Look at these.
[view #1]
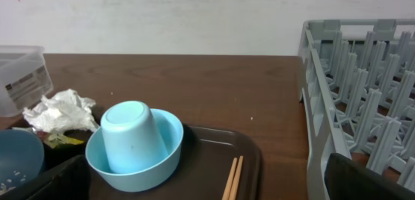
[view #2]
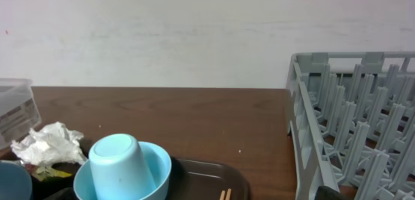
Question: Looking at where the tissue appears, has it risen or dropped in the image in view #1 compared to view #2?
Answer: risen

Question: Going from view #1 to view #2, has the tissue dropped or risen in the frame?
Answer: dropped

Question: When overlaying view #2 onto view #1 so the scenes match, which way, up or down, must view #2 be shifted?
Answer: up

